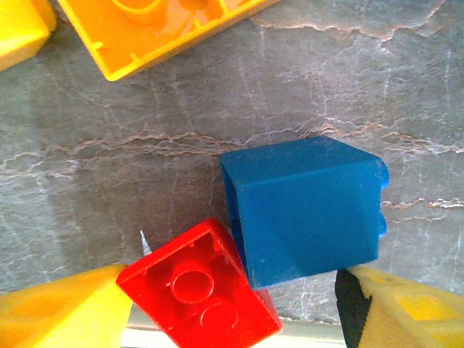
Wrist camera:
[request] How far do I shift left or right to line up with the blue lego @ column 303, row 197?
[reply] 1.8 centimeters to the right
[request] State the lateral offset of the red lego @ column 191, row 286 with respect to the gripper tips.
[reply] 1.2 centimeters to the left
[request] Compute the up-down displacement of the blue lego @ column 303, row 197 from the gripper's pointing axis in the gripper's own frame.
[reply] 3.6 centimeters up
